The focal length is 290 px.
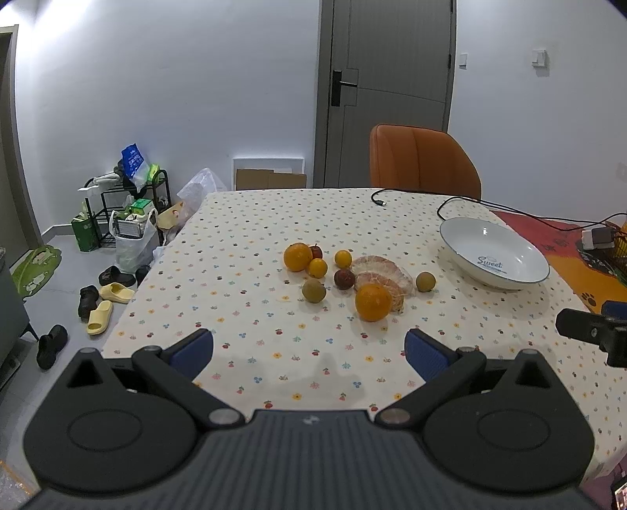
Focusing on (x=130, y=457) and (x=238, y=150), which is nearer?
(x=130, y=457)

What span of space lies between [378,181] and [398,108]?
49.54 inches

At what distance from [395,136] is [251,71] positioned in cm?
120.3

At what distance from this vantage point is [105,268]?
1590 millimetres

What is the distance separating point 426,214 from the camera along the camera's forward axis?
0.59 meters

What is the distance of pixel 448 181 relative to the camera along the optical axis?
876 mm

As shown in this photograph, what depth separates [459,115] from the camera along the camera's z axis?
1.51 metres

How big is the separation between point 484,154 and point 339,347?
5.093ft

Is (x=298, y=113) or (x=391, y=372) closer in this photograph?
(x=391, y=372)

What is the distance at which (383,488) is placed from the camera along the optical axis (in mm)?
38

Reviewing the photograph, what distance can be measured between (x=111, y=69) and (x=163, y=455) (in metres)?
2.28

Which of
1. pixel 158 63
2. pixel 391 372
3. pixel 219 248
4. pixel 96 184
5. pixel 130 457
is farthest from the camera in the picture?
pixel 96 184

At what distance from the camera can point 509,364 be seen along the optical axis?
7.8 cm

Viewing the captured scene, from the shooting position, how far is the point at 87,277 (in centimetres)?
151.2

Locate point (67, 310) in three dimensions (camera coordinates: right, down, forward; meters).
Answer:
(-1.423, 0.279, 1.244)

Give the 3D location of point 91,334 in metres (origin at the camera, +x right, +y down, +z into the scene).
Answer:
(-1.091, 0.357, 1.110)

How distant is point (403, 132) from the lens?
2.671 feet

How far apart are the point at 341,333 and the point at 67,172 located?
2.51 m

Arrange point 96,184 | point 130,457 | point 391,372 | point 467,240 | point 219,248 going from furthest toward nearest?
point 96,184
point 467,240
point 219,248
point 391,372
point 130,457

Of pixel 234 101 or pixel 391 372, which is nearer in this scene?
pixel 391 372

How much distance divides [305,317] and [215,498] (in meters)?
0.29

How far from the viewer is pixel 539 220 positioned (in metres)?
0.63

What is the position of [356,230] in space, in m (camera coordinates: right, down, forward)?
(0.079, -0.055, 0.502)
